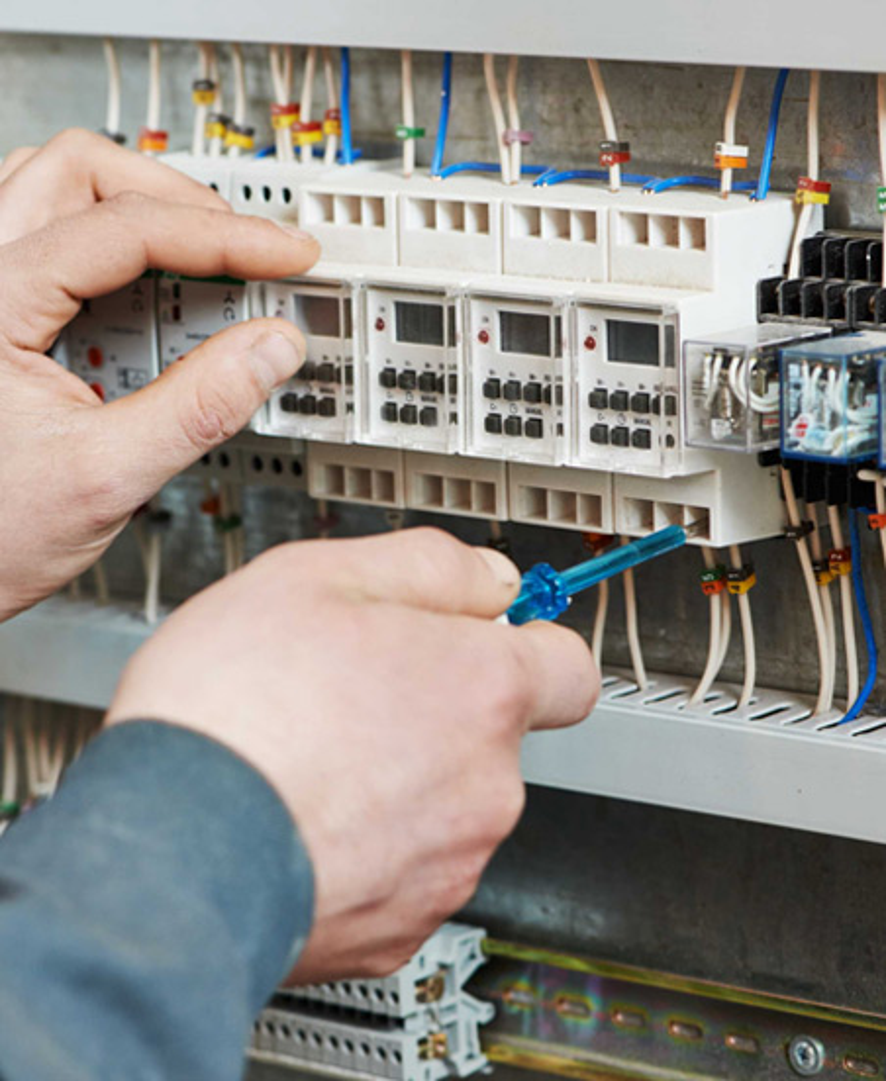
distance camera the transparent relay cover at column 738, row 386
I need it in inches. 25.7 inches
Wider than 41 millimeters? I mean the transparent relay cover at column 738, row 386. nope
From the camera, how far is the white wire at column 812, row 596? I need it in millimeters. 718 millimeters
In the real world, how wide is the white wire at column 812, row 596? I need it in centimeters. 0.3 centimeters
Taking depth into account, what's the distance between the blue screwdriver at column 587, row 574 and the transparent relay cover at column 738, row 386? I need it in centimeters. 5.9 centimeters
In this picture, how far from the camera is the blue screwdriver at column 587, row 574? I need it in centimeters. 64.8 centimeters
